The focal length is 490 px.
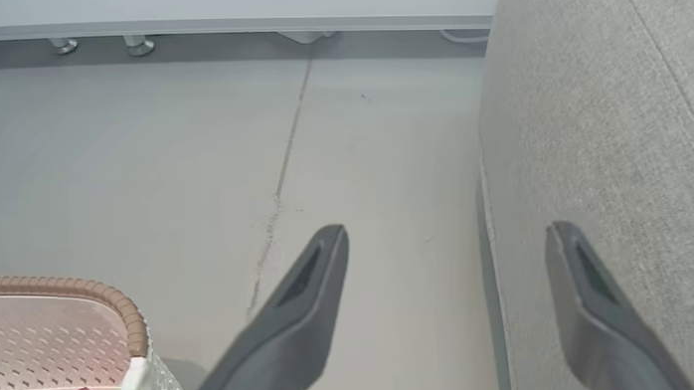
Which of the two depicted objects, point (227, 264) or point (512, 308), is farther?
point (227, 264)

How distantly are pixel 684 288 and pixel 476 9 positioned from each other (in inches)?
22.85

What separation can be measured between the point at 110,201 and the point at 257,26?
0.28m

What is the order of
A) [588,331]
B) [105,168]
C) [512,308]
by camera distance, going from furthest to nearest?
[105,168]
[512,308]
[588,331]

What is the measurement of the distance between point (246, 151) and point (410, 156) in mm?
194

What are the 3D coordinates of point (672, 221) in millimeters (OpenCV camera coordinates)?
(103, 9, 141)

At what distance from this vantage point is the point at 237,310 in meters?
0.48

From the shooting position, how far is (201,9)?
0.66 meters

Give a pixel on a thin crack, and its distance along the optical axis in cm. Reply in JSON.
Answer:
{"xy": [277, 194], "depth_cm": 56.1}

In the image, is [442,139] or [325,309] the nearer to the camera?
[325,309]

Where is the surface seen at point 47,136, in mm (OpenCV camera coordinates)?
(-365, -74, 663)

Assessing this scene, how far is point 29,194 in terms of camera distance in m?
0.61

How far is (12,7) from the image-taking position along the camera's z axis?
67.0 centimetres

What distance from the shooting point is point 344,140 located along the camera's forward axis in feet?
1.96

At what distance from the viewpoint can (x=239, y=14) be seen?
2.172ft

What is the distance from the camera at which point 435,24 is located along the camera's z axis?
25.90 inches

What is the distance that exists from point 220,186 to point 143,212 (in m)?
0.08

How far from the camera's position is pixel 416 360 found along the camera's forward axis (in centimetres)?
42.9
